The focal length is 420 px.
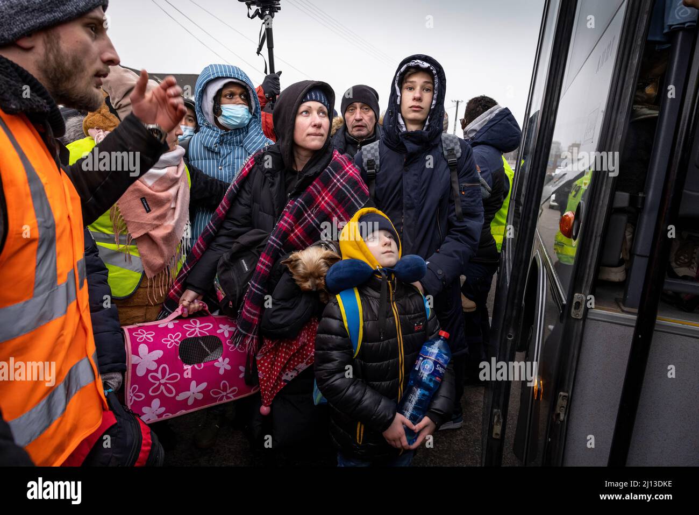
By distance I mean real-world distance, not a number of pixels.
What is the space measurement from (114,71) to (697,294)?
9.41ft

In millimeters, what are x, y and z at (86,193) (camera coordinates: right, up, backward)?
(-863, 210, -1383)

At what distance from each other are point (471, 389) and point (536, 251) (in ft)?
4.49

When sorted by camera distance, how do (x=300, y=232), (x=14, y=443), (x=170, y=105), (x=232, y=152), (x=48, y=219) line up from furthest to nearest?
(x=232, y=152), (x=300, y=232), (x=170, y=105), (x=48, y=219), (x=14, y=443)

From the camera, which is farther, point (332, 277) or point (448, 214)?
point (448, 214)

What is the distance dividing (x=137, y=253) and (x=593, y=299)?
2.18m

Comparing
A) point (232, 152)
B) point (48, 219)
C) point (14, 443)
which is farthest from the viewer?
point (232, 152)

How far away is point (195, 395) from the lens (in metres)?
1.96

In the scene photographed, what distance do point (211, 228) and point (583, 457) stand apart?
1948 mm

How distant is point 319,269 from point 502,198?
1.98 metres

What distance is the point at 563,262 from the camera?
5.82 feet

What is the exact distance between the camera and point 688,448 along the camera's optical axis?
4.38 ft

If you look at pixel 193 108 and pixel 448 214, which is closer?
pixel 448 214

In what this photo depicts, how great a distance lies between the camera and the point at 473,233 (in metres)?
2.30

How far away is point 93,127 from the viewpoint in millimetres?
2324

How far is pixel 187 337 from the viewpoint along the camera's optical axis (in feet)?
6.54

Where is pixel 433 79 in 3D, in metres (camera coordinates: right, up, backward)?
(0.46, 0.98, -2.32)

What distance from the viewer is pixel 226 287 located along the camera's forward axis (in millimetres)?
2123

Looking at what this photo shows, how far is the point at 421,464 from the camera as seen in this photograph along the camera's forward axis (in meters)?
2.53

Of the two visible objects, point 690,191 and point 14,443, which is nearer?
point 14,443

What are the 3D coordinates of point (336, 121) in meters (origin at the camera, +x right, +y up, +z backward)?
(-0.14, 1.51, -4.68)

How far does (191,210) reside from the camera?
9.55ft

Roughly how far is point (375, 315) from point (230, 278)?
799 mm
